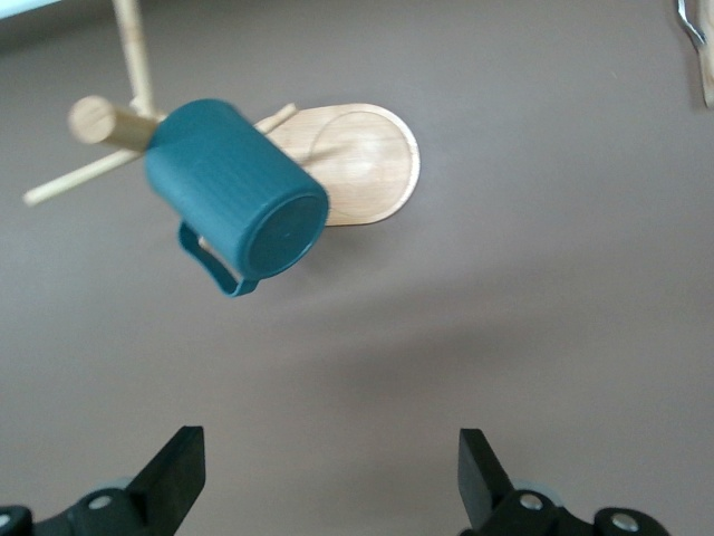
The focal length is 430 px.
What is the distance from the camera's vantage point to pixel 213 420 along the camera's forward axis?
56.3 cm

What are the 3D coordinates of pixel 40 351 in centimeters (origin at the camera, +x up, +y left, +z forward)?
(-10.5, 42.8, 57.3)

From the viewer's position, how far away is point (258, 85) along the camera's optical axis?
504mm

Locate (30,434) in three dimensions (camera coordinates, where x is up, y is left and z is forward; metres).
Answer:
(-0.223, 0.454, 0.590)

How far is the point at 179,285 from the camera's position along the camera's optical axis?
1.783 ft

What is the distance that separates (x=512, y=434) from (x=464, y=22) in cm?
48.4

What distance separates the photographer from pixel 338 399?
21.40 inches

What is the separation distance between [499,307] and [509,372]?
0.08 metres

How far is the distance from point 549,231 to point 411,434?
29.7 centimetres

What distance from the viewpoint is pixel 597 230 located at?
48.9 centimetres

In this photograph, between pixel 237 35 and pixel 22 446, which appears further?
pixel 22 446

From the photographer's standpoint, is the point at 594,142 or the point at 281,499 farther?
the point at 281,499

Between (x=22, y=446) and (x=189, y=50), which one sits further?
(x=22, y=446)

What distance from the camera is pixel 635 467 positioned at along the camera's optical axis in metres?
0.52

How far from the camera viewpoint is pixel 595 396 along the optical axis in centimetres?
51.4

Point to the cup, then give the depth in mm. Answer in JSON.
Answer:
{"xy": [240, 201], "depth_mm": 242}

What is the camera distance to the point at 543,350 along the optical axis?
0.51m

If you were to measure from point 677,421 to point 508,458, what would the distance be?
0.663 feet
